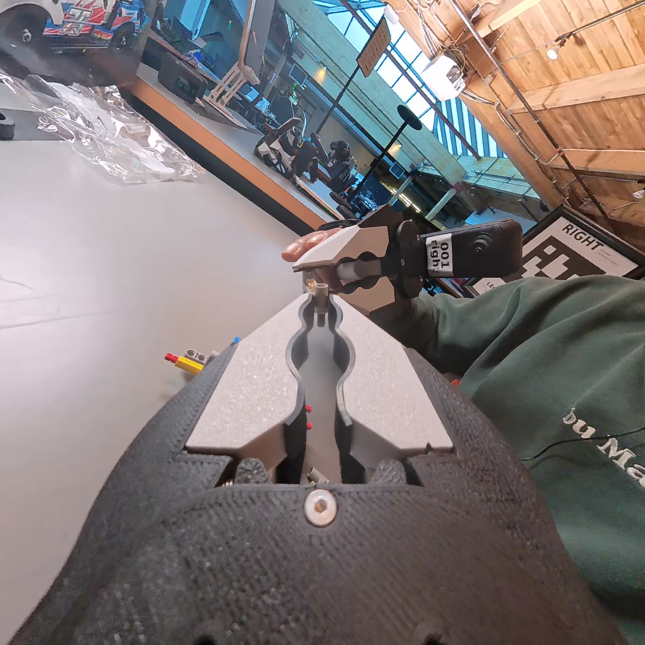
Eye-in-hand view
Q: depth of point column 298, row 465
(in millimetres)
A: 200 mm
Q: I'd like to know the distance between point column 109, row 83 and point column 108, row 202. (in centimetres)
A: 32.5 cm
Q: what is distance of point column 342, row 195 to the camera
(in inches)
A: 152.7 in
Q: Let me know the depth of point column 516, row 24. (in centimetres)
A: 330.7 cm
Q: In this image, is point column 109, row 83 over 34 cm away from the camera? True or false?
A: true
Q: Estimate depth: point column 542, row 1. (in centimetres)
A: 290.0 cm
